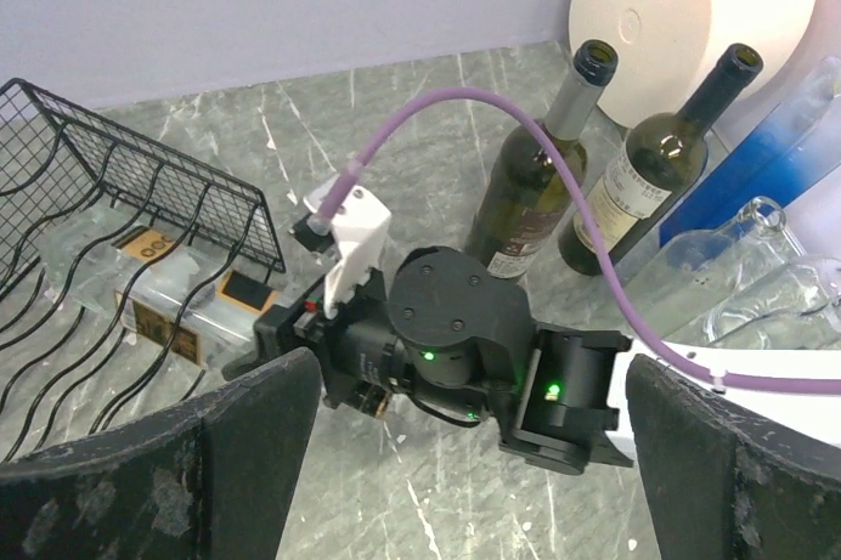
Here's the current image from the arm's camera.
In a list sorted by decreasing x-coordinate, would an object exactly at the image centre come before or after the black cap @ (596, 60)?
After
Trimming the image from the bottom edge upward, which of the black cap @ (596, 60) or the bottle @ (525, 205) stays visible longer?
The black cap
Assuming grippers parked at each side edge of the image and the closer one picks things up, will the right gripper pick up the black cap @ (596, 60)?
Yes
